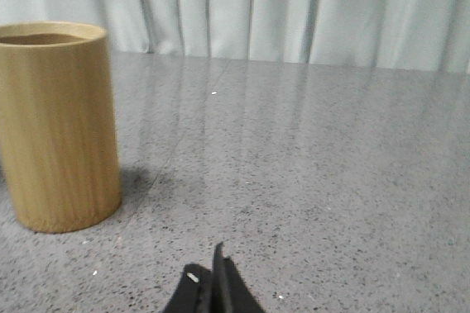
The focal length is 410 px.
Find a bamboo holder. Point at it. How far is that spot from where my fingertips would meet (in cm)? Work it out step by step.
Where the fingertips would meet: pixel (213, 293), depth: about 11.7 cm
Bamboo holder: pixel (45, 69), depth: about 23.7 cm
Ahead = object depth - fingertip depth = 23.7 - 11.7 = 12.0 cm
Right of the fingertips: about -9.3 cm
Down from the fingertips: about -9.7 cm
Distance = sqrt(ahead^2 + right^2 + down^2) = sqrt(12.0^2 + (-9.3)^2 + (-9.7)^2) = 18.0 cm
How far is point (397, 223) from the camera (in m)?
0.309
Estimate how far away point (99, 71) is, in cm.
26.2
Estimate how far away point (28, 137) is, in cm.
25.4
